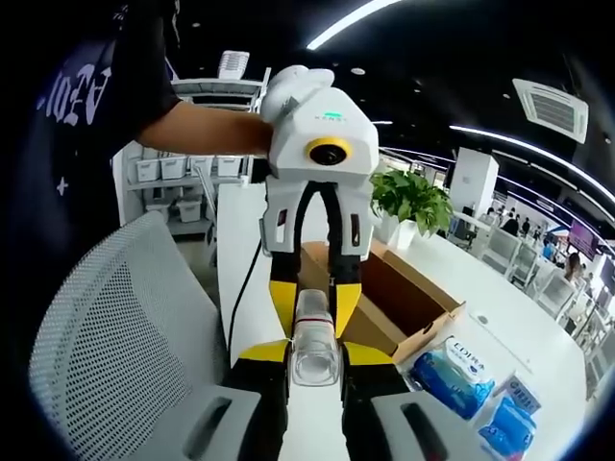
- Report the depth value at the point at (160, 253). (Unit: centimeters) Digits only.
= 20.2
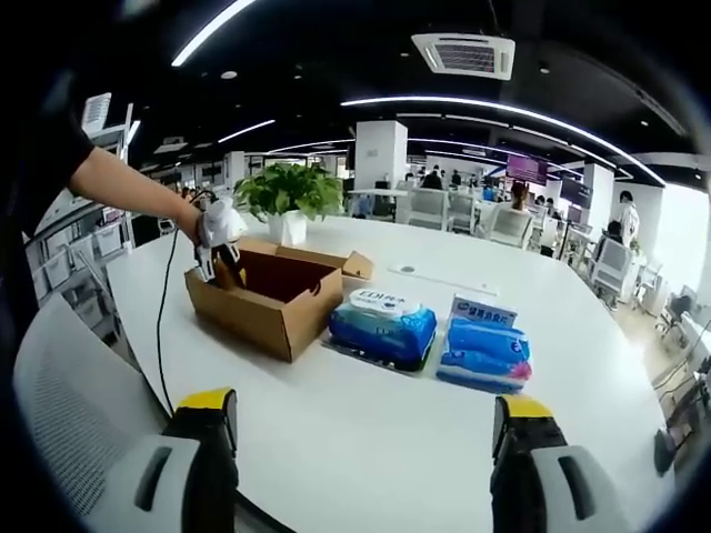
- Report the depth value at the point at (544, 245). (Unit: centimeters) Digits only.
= 351.9
